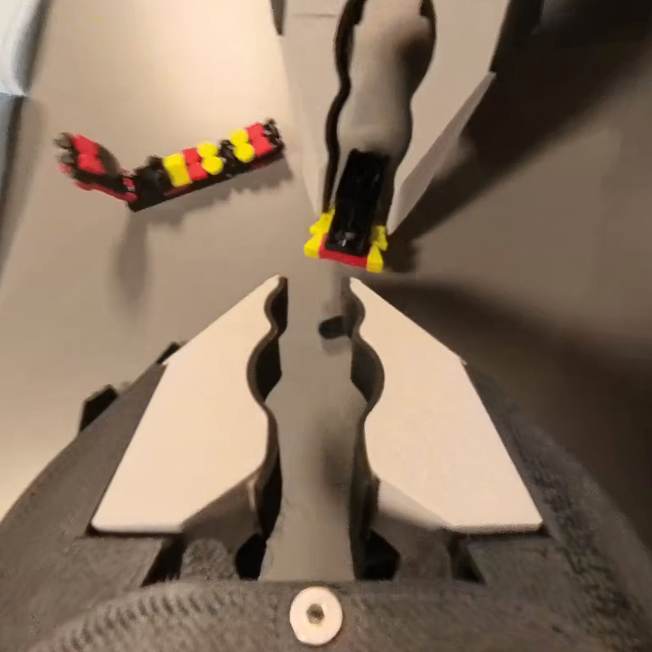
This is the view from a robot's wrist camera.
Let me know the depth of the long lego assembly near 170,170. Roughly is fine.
About 19 cm from the camera.

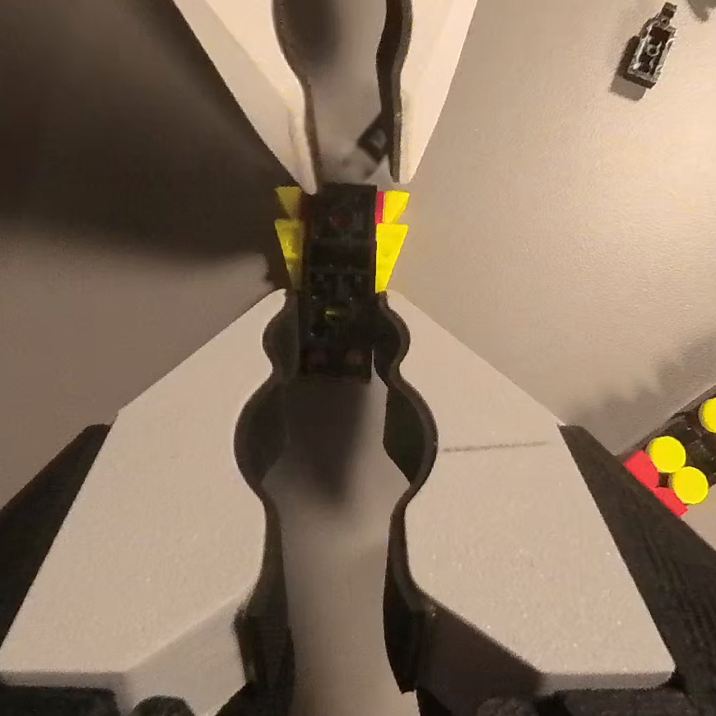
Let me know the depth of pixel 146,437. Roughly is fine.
About 9 cm from the camera.

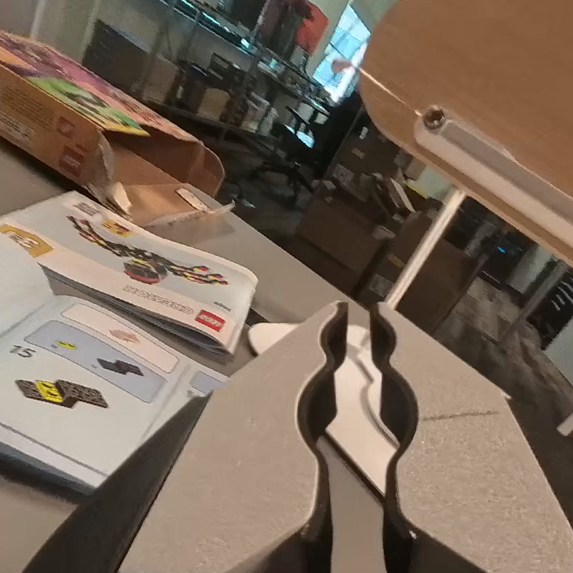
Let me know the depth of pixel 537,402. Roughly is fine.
About 294 cm from the camera.

